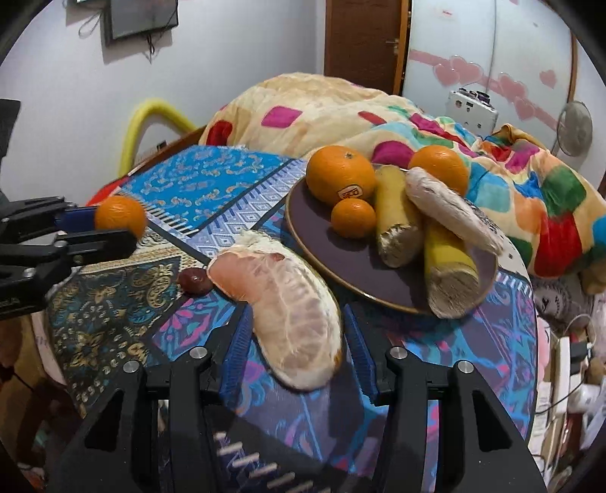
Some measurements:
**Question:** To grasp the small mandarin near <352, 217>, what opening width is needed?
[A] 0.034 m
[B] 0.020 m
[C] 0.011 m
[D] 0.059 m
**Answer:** A

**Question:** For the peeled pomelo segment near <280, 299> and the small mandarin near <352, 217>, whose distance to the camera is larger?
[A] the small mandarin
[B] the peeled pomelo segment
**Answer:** A

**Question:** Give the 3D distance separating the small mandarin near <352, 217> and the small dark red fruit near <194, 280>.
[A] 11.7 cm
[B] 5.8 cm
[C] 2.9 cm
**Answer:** A

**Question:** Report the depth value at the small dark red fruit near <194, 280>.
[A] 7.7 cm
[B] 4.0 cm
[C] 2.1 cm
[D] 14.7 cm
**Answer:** D

